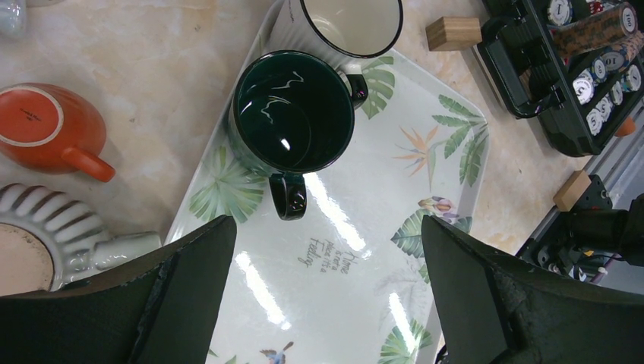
<question>How far must you still advance to be level with the glossy dark-green ceramic mug seen at column 292, row 117?
A. 166 mm B. 91 mm</question>
<answer>A</answer>
<question>how much further does the gripper need to advance to be level with the leaf-print tray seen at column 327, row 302
A. 37 mm B. 18 mm C. 9 mm</question>
<answer>A</answer>
<question>Along the line the hand is pointing, how far ahead of the fingertips does the orange mug seen at column 52, row 124 lie?
A. 78 mm B. 237 mm C. 415 mm D. 136 mm</question>
<answer>A</answer>
<question>to reach the glossy dark-green ceramic mug seen at column 292, row 117 do the jaws go right?
A. No B. Yes</question>
<answer>A</answer>
